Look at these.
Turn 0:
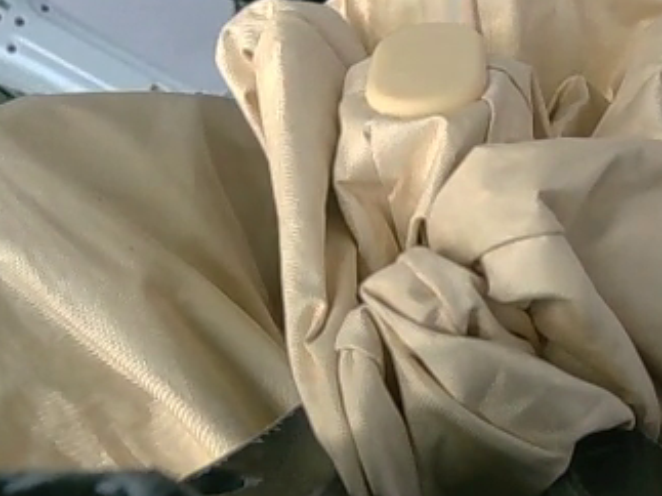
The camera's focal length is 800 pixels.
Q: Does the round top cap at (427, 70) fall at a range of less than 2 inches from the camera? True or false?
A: False
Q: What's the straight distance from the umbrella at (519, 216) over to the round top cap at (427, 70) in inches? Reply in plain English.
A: About 1.1 inches.
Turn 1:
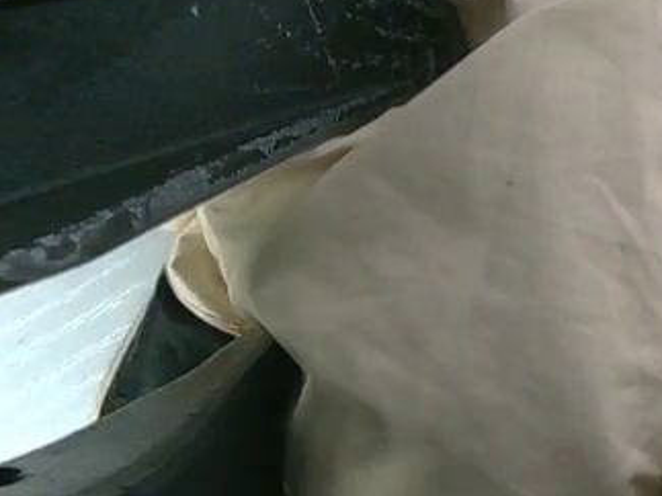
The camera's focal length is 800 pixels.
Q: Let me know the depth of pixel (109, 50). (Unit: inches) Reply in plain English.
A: It's 3.0 inches away.
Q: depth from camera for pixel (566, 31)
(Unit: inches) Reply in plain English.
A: The depth is 3.8 inches.
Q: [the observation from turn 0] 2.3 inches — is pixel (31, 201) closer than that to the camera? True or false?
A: False
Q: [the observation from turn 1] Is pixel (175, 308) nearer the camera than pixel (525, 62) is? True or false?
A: False
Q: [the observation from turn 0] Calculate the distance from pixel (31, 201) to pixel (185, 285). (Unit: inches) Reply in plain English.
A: I get 1.1 inches.
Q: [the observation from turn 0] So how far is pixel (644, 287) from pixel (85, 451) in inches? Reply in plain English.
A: About 3.5 inches apart.
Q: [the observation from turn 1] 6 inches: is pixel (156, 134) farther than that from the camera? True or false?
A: False
